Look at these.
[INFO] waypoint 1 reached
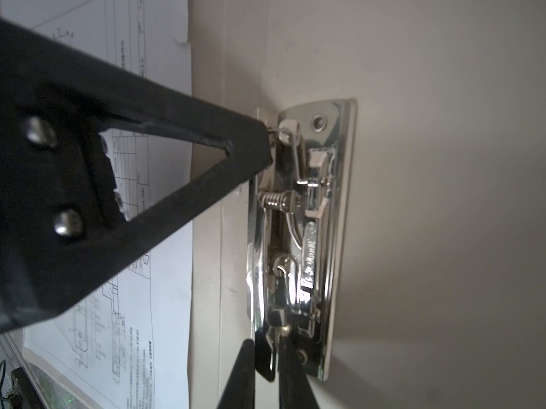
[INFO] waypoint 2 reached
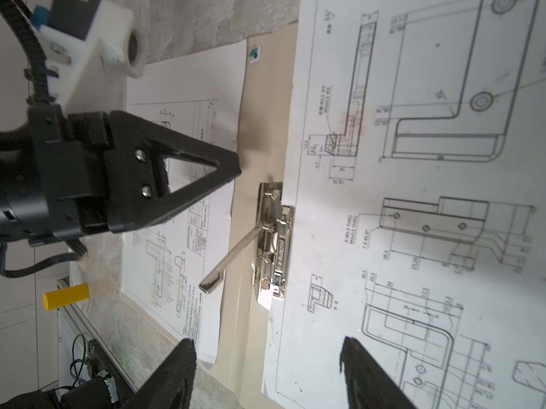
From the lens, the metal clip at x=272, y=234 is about 8 inches away.
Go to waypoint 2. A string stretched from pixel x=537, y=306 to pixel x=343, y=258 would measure 4 inches.
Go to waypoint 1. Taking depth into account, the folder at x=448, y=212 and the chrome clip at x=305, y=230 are 2 inches apart.
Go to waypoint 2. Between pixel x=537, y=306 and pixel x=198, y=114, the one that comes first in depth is pixel x=537, y=306.
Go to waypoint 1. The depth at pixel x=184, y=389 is 5 inches.
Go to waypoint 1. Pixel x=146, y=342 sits 6 inches from the camera.
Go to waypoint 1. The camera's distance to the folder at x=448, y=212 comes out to 3 inches.
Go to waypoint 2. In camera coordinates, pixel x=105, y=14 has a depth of 6 inches.
